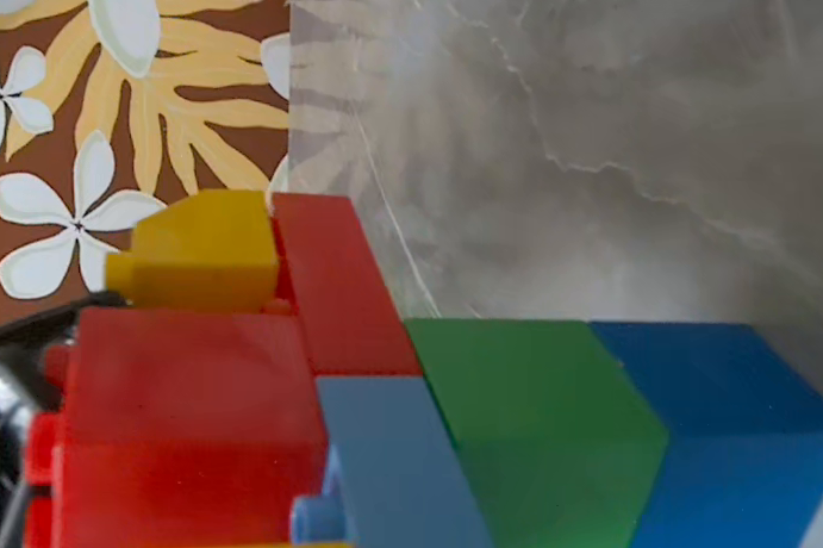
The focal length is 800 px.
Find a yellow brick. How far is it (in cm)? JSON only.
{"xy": [199, 262], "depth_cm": 16.2}
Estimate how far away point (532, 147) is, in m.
0.267
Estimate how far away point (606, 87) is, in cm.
22.6
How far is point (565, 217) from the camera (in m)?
0.244
